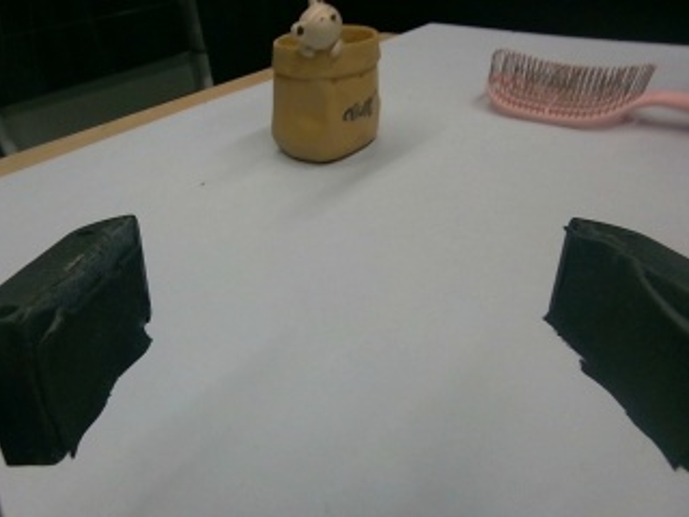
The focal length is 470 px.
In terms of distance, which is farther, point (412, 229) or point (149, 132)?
point (149, 132)

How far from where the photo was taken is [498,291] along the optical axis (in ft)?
0.741

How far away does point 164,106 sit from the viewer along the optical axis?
53.2 centimetres

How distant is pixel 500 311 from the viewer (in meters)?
0.216

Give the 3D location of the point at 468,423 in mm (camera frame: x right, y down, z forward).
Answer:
(44, 59, 170)

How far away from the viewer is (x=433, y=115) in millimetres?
407

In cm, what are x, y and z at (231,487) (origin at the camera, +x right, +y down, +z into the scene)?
(-3.8, 7.6, 15.2)

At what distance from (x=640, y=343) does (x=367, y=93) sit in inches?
11.44

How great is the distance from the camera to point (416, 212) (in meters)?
0.285

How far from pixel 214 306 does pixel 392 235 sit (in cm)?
10.6

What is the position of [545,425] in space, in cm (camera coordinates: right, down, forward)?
(7.1, 5.9, 16.9)

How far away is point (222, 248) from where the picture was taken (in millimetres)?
262

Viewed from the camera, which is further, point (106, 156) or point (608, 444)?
point (106, 156)

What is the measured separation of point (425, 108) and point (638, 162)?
0.565 ft

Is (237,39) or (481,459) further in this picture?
(237,39)

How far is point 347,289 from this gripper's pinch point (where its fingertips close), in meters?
0.119

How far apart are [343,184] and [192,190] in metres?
0.104

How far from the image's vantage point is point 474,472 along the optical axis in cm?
15.6

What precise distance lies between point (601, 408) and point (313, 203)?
0.622 feet

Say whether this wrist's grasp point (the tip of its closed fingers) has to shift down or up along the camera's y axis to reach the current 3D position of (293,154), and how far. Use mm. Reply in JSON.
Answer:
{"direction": "up", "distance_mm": 78}

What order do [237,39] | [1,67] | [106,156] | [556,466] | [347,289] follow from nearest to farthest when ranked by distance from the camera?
1. [556,466]
2. [347,289]
3. [106,156]
4. [1,67]
5. [237,39]

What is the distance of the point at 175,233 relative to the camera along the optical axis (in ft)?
0.906

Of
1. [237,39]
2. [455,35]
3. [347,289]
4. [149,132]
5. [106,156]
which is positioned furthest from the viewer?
[237,39]

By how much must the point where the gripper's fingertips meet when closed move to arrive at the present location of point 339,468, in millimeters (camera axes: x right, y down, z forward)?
(-5, 69, 45)

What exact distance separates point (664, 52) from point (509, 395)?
1.669 ft

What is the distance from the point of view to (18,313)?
0.202ft

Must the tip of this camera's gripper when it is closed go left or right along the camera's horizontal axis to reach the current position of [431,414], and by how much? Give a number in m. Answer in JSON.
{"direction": "right", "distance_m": 0.029}
